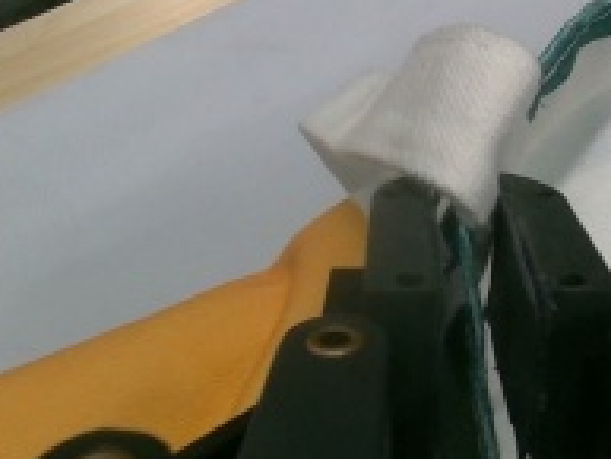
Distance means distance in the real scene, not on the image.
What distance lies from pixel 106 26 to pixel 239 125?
117 millimetres

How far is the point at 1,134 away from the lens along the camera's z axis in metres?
0.33

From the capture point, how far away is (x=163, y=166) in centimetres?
31.7

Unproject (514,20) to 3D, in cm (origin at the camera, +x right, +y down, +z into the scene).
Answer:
(11.1, -11.2, 35.1)

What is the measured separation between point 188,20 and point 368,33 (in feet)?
0.34

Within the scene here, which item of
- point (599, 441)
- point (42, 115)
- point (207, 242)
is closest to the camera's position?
point (599, 441)

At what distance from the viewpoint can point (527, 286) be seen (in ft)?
0.27

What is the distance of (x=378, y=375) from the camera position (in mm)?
68

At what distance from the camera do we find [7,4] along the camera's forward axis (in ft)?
4.31

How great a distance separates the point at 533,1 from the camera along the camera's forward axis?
35.7 cm

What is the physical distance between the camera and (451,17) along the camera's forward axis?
1.159ft

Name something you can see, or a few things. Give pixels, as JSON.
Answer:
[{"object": "white handle", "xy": [444, 109]}, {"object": "orange panel", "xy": [153, 371]}]

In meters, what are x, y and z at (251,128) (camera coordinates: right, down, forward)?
(-0.024, -0.047, 0.324)

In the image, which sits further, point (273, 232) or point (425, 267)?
point (273, 232)

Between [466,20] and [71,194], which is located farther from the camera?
[466,20]

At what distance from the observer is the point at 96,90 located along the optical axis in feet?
1.12

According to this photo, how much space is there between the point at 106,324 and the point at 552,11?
27.0 centimetres

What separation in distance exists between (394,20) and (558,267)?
0.973 feet
